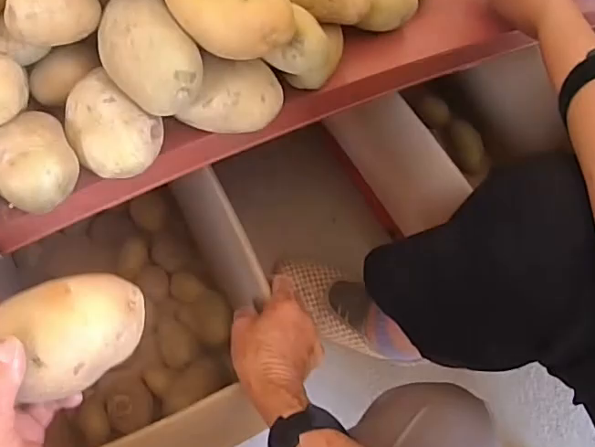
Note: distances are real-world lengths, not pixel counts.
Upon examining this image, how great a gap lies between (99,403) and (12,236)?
36.0 cm

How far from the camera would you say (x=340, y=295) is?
2.441 ft

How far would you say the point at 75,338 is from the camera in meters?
0.278

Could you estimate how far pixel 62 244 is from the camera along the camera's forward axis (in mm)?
750

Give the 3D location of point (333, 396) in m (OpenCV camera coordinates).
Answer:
(0.056, 0.234, 0.752)

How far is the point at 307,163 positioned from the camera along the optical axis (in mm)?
906

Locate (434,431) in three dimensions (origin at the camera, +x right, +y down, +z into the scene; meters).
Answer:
(0.104, 0.141, 0.376)

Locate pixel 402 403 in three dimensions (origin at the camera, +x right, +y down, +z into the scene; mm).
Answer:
(83, 130, 402)

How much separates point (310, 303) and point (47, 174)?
48.5 centimetres

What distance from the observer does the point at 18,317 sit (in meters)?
0.272

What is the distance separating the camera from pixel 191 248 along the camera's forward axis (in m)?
0.767

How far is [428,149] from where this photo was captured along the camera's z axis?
2.088ft

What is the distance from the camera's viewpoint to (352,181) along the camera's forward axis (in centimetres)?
88.4

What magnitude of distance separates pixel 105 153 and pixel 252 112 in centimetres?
10.2

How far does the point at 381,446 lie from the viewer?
38.6 centimetres
